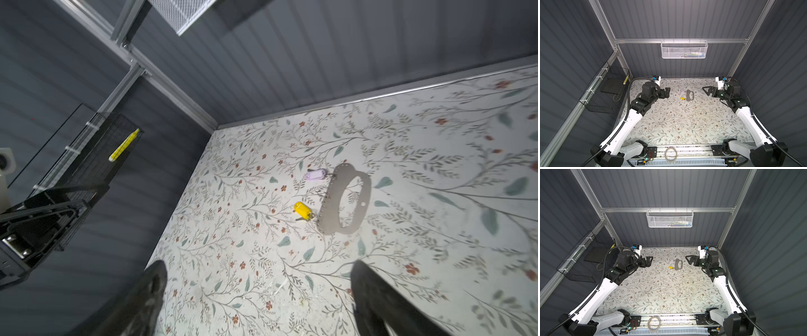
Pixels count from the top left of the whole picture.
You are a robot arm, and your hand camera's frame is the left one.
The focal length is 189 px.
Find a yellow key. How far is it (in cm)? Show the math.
Location: (303, 210)
Edge pixels: (295, 204), (311, 219)
Span in pixels = sqrt((311 - 295)**2 + (219 - 204)**2) = 22 px
Physical span ~ 4.7 cm
Distance = focal length * physical span / span in pixels = 189 * 4.7 / 22 = 40.4 cm
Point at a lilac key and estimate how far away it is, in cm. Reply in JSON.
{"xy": [315, 175], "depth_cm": 44.4}
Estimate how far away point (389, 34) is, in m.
0.37
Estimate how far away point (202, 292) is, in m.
0.49
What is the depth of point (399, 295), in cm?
6.9
